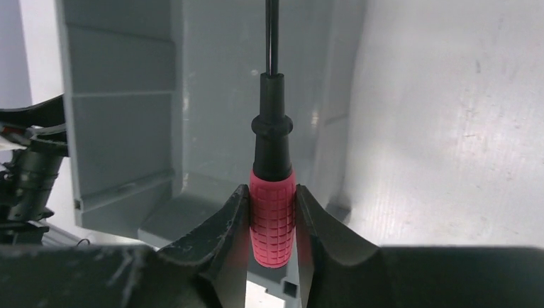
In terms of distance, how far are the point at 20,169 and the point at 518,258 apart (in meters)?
0.544

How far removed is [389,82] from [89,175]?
35.9 centimetres

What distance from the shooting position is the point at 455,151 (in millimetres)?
318

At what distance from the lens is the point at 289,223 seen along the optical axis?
0.142 m

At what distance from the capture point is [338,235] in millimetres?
82

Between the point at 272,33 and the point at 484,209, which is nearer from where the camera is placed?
the point at 272,33

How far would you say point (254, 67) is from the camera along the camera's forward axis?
400mm

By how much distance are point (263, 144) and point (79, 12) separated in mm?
309

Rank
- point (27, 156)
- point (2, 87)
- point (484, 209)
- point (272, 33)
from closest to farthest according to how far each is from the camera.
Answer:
1. point (272, 33)
2. point (484, 209)
3. point (27, 156)
4. point (2, 87)

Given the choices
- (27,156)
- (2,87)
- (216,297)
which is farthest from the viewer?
(2,87)

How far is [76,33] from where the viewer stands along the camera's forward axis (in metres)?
0.317

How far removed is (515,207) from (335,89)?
0.222m

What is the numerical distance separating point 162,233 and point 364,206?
0.281 meters

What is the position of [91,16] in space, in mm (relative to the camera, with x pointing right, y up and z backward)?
(-193, 147, -327)

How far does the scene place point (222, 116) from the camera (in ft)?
1.441

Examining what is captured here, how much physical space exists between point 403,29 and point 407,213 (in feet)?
0.670

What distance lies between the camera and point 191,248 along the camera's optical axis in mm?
71

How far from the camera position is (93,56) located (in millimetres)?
336

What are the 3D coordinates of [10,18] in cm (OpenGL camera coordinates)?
(-54.4, 28.2, -63.7)

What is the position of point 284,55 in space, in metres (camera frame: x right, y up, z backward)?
(0.015, 0.122, -0.378)

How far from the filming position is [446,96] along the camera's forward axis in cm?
31.1

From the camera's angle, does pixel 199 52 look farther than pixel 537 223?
Yes

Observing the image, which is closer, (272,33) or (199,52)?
(272,33)
